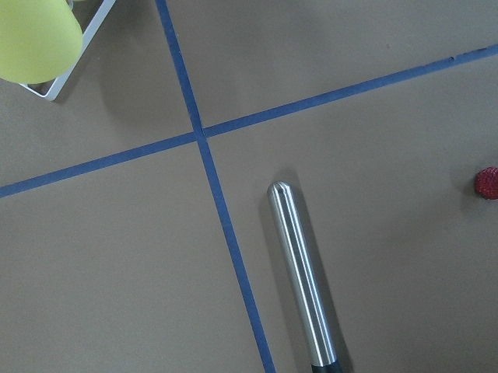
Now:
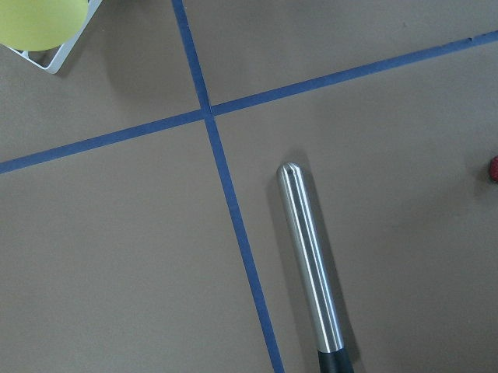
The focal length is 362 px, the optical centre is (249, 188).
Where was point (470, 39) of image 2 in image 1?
[452, 58]
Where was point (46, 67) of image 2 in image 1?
[44, 94]
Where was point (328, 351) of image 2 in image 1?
[321, 365]
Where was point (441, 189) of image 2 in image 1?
[428, 204]
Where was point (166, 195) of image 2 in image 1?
[162, 215]
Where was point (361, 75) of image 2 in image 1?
[347, 96]
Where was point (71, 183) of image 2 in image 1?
[70, 205]
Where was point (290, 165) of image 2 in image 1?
[280, 184]
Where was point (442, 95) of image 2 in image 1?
[426, 113]
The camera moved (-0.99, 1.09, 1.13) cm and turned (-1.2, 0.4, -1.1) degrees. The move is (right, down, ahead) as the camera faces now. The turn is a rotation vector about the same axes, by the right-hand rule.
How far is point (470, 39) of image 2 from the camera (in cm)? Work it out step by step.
Match in image 1: (452, 58)
Lens distortion: small
With the camera's turn undone = (452, 58) rotated by (1.2, -0.4, 1.1) degrees = (453, 54)
Parallax in x = 453 - 470 = -17 px
Pixels from centre = 453 - 249 = 204 px
Depth = (focal length * move right - pixels from centre * move ahead) / parallax = (362 * (-0.99) - 204 * 1.13) / (-17) = (-358.38 - 230.52) / (-17) = -588.9 / (-17) = 34.6 cm
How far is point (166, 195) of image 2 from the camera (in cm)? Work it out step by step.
Match in image 1: (162, 215)
Lens distortion: small
With the camera's turn undone = (162, 215) rotated by (1.2, -0.4, 1.1) degrees = (159, 206)
Parallax in y = 206 - 195 = 11 px
Pixels from centre = 206 - 188 = 18 px
Depth = (focal length * move down - pixels from centre * move ahead) / parallax = (362 * 1.09 - 18 * 1.13) / 11 = (394.58 - 20.34) / 11 = 374.24 / 11 = 34.0 cm
